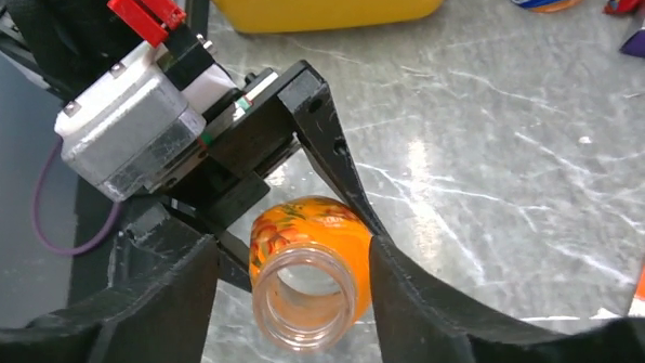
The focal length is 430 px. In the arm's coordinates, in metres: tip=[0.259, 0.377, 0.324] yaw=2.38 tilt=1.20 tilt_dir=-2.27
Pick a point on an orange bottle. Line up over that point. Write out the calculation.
Orange bottle: at (310, 242)
Where the gripper would land: (306, 260)
Error right in the image ≈ 0.001 m
Error up in the image ≈ 0.009 m
Image right, in the arm's axes = (cos(yaw), sin(yaw)) = (cos(2.38), sin(2.38)) = (-0.724, 0.690)
Image up, in the arm's axes = (-sin(yaw), cos(yaw)) = (-0.690, -0.724)
Move = error right × image right + error up × image up = 0.001 × (-0.724, 0.690) + 0.009 × (-0.690, -0.724) = (-0.007, -0.006) m
Target = tip + move = (0.259, 0.377) + (-0.007, -0.006) = (0.252, 0.371) m
Length of the move = √((-0.007)² + (-0.006)²) = 0.009 m
Lined up to begin with (within 0.02 m)? 0.009 < 0.02, so yes
